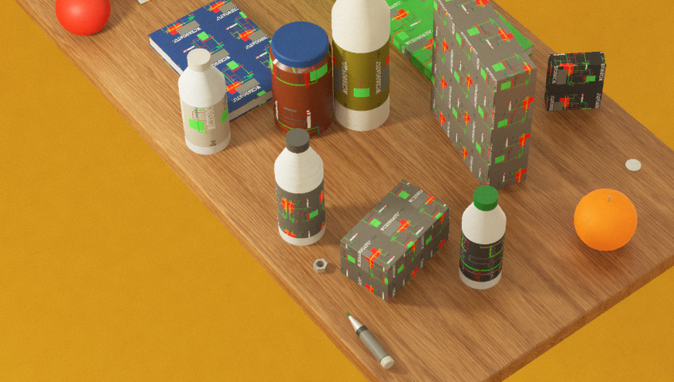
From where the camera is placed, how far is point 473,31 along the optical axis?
84.37 inches

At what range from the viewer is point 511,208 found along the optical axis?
7.322ft

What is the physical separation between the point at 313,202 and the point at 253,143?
0.208m

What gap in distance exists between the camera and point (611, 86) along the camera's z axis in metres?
3.655

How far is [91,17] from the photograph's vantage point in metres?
2.407

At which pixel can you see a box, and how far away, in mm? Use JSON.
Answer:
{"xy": [575, 80], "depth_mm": 2299}

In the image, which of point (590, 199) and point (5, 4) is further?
point (5, 4)

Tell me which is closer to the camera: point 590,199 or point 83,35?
point 590,199

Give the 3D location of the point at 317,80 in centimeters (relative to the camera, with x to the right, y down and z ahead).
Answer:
(-2.6, -14.4, 223.6)

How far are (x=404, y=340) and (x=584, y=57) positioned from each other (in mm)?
478

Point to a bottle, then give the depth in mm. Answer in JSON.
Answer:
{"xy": [482, 239], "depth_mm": 2072}

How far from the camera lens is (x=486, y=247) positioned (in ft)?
6.838

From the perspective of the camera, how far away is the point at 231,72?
2.376m

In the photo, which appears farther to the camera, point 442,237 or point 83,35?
point 83,35

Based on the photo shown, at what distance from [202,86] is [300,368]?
3.592 ft

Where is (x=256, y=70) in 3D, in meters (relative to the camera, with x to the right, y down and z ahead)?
(-0.112, -0.168, 2.377)

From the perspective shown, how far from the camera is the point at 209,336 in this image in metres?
3.250

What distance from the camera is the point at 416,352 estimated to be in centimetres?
208.8

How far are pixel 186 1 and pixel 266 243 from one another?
0.472 meters
